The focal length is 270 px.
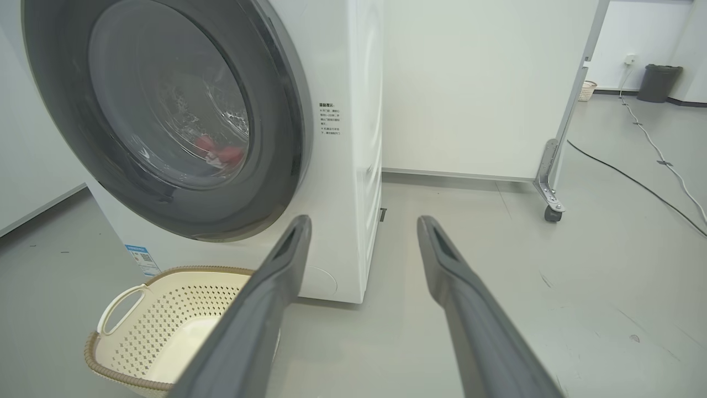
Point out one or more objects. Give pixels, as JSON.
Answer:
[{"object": "cable", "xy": [633, 179]}]

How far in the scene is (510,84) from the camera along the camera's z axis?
761mm

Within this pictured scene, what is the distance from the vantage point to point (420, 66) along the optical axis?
2.570 feet

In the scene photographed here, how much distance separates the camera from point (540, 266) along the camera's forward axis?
67.5cm

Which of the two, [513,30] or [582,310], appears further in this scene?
[513,30]

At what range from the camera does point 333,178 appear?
1.329 ft

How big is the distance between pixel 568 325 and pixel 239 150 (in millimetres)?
735

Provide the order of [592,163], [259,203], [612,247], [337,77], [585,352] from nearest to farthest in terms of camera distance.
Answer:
[337,77] → [259,203] → [585,352] → [612,247] → [592,163]

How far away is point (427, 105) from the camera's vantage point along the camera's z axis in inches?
33.11

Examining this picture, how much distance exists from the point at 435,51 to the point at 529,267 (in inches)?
24.80

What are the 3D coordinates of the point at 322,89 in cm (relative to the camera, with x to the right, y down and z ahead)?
(-3.6, -13.5, 33.9)

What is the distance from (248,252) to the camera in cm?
52.9

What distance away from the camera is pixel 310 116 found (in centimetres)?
35.8

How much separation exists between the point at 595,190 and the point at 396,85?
32.45 inches

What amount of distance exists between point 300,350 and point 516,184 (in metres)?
0.937

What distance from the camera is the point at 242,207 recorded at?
418mm

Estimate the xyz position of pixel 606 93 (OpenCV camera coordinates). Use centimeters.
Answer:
(197.7, -80.1, 199.9)

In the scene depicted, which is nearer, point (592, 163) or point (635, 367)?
point (635, 367)
